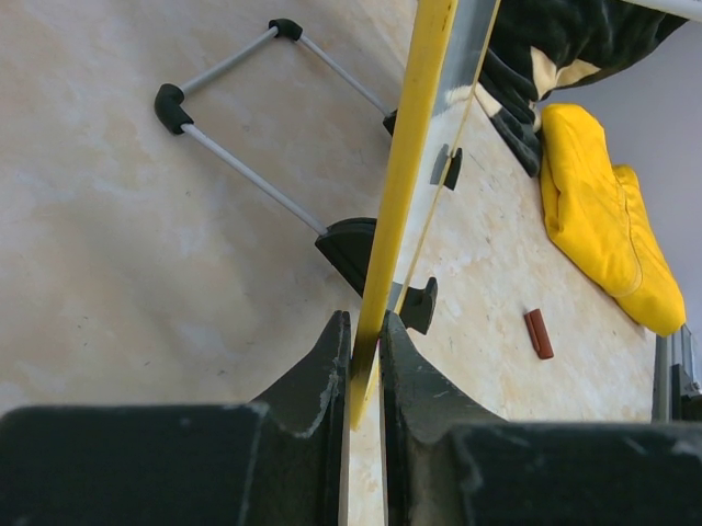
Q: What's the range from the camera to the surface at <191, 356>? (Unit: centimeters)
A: 18.1 cm
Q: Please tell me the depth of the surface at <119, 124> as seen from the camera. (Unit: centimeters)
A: 20.4 cm
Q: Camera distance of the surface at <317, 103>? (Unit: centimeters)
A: 31.5 cm
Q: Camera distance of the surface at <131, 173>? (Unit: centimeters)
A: 19.7 cm
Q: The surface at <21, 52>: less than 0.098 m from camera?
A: Nope
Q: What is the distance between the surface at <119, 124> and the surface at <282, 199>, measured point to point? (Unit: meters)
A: 0.083 m
